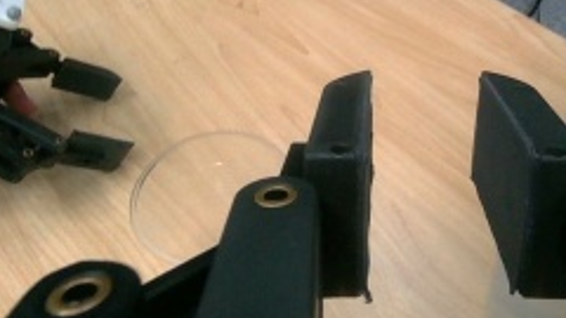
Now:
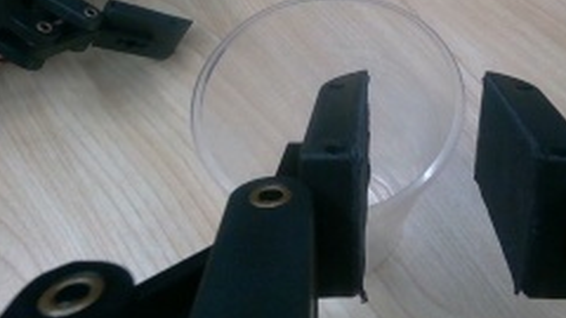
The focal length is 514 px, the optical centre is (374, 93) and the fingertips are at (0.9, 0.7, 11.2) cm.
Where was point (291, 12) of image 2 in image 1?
[211, 134]
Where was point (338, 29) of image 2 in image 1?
[245, 146]
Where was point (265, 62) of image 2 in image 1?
[189, 172]
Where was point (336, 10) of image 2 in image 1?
[245, 131]
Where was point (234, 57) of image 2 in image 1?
[165, 169]
